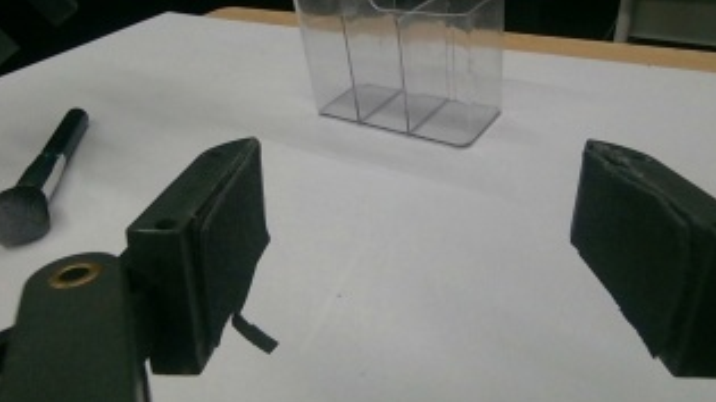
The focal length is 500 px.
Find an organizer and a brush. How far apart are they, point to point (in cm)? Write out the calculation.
Organizer: pixel (401, 48), depth ≈ 29.5 cm
Brush: pixel (35, 182), depth ≈ 30.2 cm
Offset across the image ≈ 23.9 cm
Depth offset = 30.2 − 29.5 = 0.7 cm
Distance = √(offset across the image² + depth offset²) = √(23.9² + 0.7²) = 23.9 cm
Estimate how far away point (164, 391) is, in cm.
19.3
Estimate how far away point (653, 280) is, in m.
0.08
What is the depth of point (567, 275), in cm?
21.9
